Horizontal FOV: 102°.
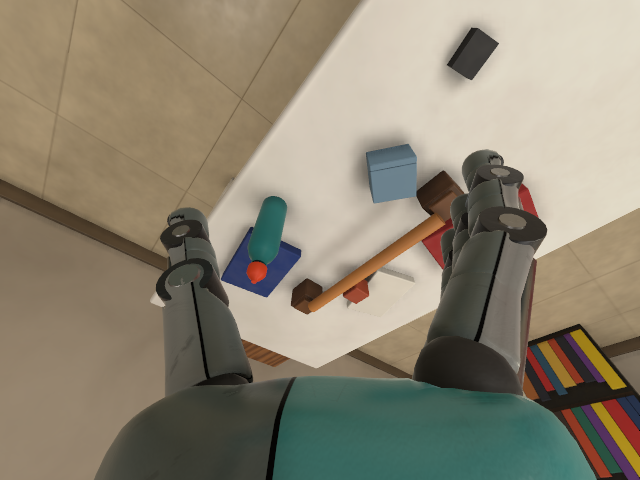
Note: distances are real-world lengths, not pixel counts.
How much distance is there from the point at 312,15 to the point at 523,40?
2.677 ft

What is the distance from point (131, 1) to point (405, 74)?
1.107m

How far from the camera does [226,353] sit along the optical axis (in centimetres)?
6.5

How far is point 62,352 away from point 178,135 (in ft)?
3.656

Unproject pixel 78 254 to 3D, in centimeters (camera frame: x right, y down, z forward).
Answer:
(-133.1, 8.0, 144.1)

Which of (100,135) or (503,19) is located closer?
(503,19)

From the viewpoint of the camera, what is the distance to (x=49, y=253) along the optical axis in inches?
53.43

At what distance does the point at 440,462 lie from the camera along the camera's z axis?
0.092 feet

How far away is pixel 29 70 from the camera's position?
1.063m

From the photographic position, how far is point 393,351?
8.231ft

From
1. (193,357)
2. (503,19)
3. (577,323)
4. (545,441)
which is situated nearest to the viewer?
(545,441)

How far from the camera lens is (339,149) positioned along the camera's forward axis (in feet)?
1.625

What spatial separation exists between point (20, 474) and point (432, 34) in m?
1.762

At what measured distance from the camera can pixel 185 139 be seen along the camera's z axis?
1.231 m

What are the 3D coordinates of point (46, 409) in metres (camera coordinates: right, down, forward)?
(-1.103, 0.684, 1.054)

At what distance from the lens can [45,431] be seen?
1021 mm

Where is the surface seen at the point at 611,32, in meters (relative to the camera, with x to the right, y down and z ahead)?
(0.419, -0.298, 0.376)

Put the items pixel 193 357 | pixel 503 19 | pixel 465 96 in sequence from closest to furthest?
1. pixel 193 357
2. pixel 503 19
3. pixel 465 96

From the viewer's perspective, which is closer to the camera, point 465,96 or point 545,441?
point 545,441

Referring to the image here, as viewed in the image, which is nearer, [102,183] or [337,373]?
[102,183]

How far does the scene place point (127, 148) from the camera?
1.265m

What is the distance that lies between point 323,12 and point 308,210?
81.6 centimetres

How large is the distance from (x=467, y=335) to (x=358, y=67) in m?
0.466
